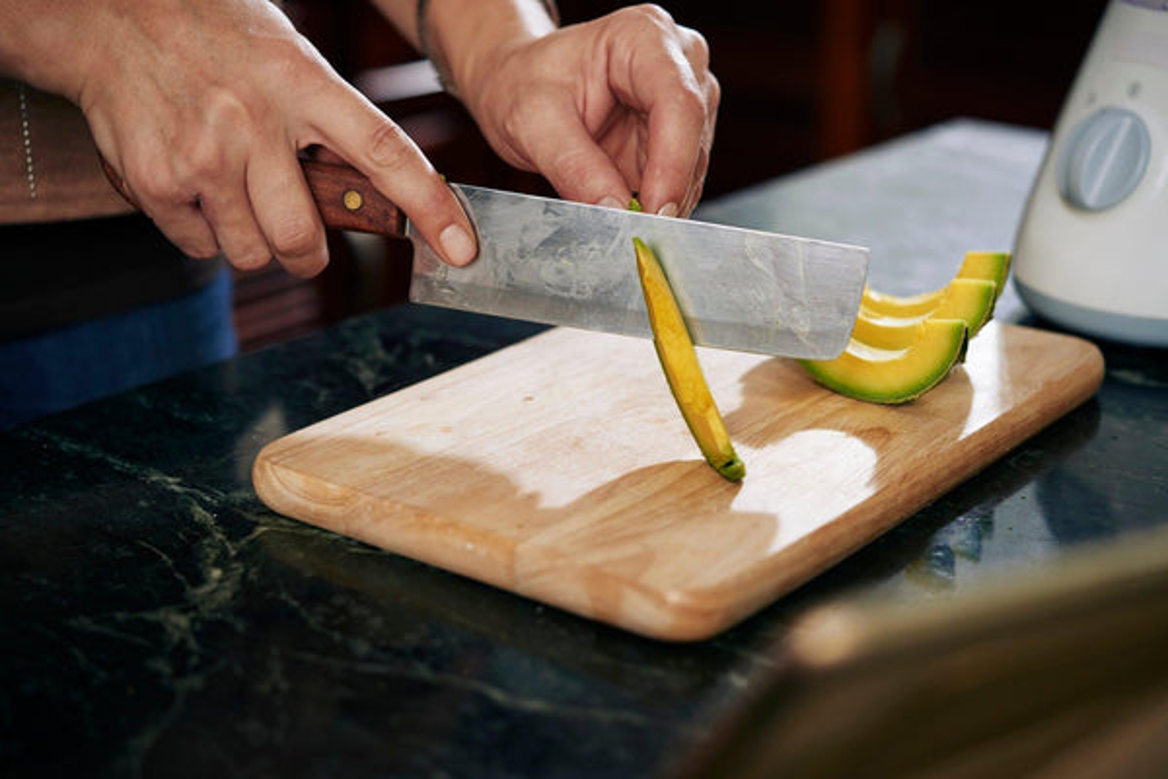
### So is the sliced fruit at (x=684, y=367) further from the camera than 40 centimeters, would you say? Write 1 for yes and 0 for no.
1

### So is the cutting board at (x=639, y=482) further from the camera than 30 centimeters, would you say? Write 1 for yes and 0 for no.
1

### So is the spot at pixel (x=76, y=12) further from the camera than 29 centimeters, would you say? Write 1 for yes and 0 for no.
1

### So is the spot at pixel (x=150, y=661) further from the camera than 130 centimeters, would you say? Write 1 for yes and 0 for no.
0

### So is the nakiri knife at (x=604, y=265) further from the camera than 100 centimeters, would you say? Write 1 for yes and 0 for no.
0

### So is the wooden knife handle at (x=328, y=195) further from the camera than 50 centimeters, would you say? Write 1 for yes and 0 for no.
1

